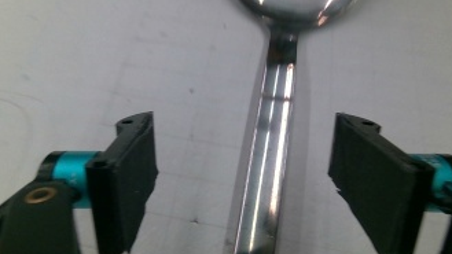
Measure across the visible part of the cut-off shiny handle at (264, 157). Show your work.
Actual size ≈ 2.1 cm
Edge pixels: (244, 155), (286, 160)
Apparent size = sqrt((286 - 244)^2 + (160 - 155)^2) = 42 px
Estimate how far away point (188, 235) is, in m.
0.14
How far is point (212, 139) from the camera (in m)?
0.16
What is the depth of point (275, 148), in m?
0.15
